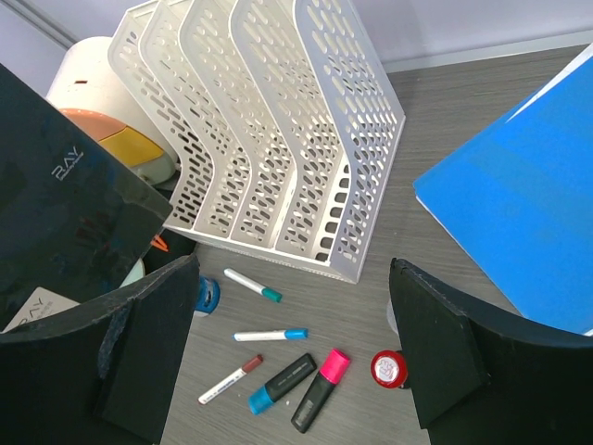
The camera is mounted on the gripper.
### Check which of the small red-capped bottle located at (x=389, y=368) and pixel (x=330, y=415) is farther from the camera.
pixel (x=330, y=415)

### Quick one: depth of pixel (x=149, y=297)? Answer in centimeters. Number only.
10.2

